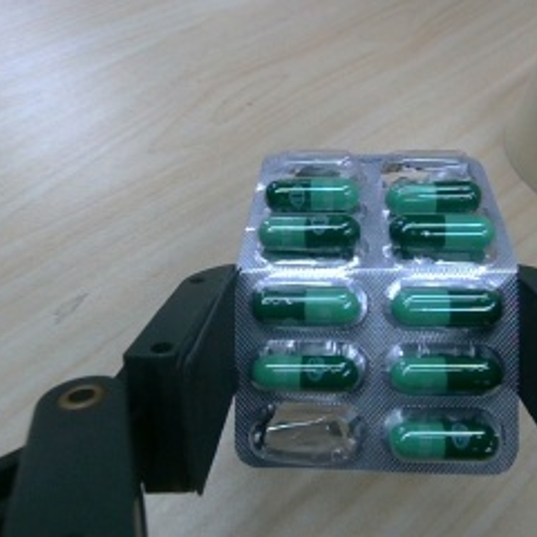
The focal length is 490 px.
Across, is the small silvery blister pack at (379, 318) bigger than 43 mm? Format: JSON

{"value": true}

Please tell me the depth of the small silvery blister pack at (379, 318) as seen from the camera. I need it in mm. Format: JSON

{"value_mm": 93}

